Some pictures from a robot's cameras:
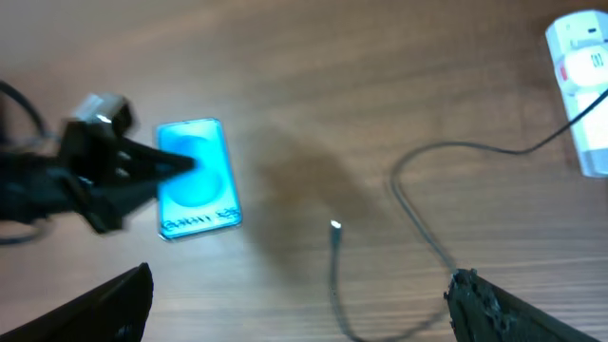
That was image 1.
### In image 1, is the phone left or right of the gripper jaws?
Left.

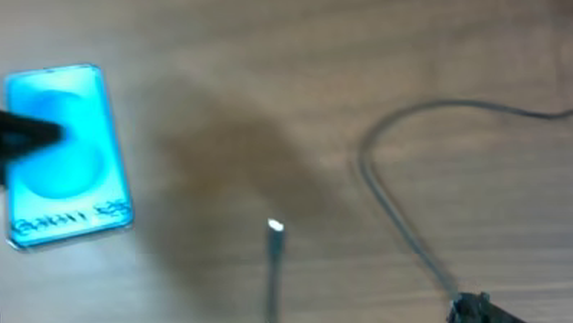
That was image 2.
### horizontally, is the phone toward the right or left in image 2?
Left.

